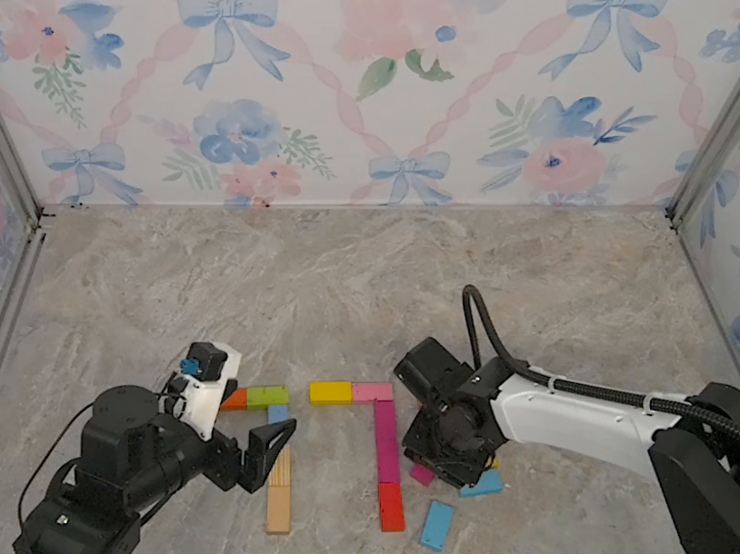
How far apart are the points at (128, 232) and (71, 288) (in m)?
0.145
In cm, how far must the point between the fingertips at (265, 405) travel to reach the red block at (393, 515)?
25.8
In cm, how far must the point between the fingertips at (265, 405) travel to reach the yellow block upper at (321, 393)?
23.3
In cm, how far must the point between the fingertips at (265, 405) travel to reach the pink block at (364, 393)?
25.9
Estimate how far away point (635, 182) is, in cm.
123.8
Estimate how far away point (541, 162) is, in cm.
119.9
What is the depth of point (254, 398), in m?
0.984
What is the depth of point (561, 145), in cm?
116.9
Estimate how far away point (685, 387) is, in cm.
101.2
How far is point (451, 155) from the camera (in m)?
1.196
